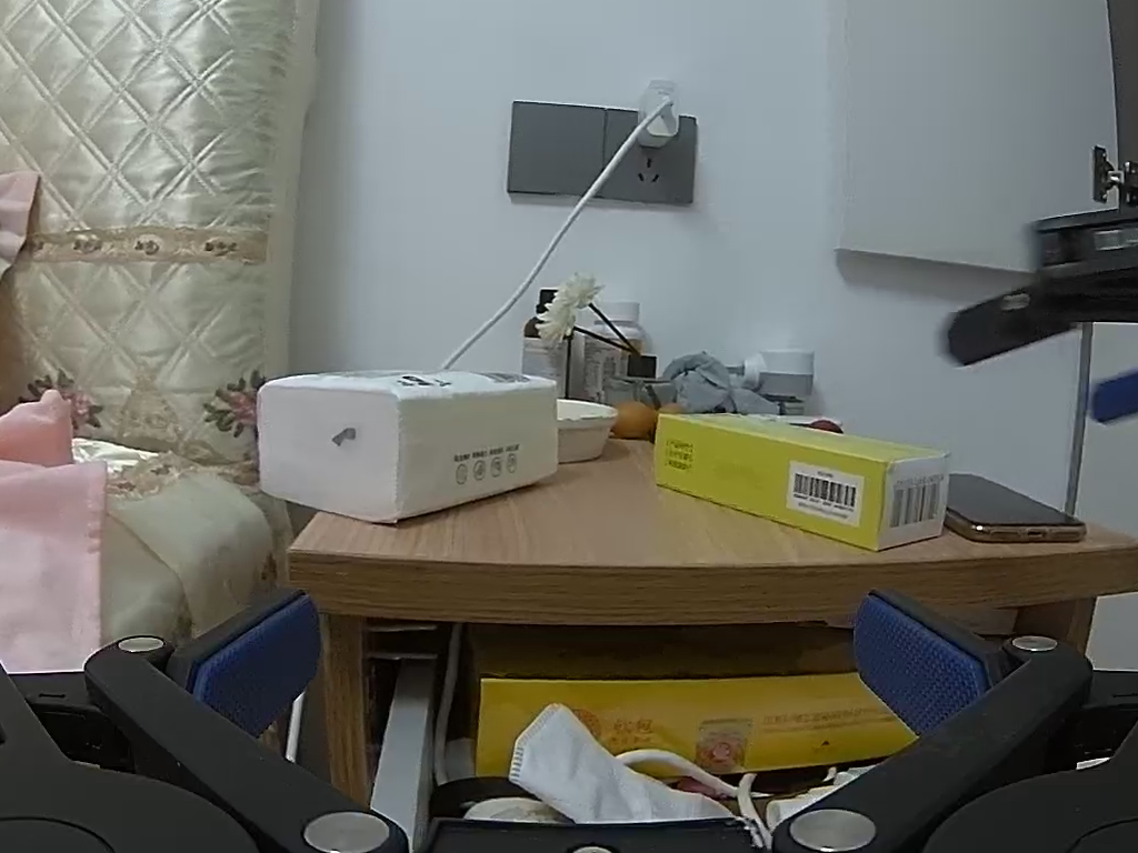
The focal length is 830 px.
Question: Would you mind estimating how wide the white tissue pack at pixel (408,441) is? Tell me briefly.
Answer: Looks like 6 cm.

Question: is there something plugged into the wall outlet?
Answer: Yes, a white plug with a white cable is in the socket.

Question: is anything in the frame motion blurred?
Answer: slight blur on the dark object at right

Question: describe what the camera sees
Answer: A gripper with blue pads faces a small wooden table holding a white pack, a yellow box, a phone and assorted bottles, with a quilted cream surface on the left and a white wall behind.

